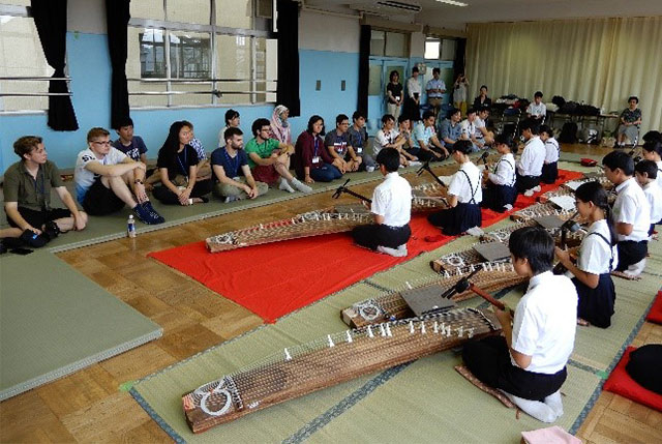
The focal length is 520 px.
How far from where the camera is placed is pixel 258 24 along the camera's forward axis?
29.1ft

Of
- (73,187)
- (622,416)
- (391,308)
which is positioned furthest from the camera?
(73,187)

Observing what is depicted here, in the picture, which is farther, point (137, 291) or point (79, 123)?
point (79, 123)

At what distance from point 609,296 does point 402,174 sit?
15.0ft

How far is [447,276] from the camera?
3643 mm

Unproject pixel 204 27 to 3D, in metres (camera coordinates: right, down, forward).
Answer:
(-1.95, -2.99, 7.93)

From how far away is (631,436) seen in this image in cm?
231

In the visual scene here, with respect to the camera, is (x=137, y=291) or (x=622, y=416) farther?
(x=137, y=291)

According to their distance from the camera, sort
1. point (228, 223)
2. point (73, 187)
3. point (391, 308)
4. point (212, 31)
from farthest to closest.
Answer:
1. point (212, 31)
2. point (73, 187)
3. point (228, 223)
4. point (391, 308)

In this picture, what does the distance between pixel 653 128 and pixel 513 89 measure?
3290mm

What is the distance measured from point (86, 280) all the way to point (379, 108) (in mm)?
9206

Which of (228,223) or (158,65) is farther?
(158,65)

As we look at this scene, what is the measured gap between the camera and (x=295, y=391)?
92.9 inches

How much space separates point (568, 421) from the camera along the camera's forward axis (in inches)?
93.4

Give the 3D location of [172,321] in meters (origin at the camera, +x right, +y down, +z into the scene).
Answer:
(-0.98, 0.61, 3.19)

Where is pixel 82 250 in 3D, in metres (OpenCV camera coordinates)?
(-2.06, 0.24, 4.28)

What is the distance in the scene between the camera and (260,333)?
3.05m

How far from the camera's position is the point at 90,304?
3.22m

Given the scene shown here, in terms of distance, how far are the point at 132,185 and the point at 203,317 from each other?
2412 mm

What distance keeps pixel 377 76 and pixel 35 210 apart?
343 inches

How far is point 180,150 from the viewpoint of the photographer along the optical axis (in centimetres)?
554

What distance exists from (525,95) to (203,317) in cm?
1184

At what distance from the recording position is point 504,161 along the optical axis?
18.4ft
